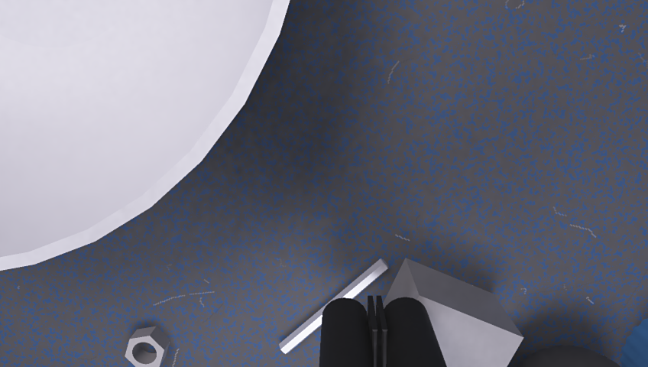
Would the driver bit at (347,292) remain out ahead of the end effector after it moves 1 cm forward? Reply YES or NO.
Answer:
YES.
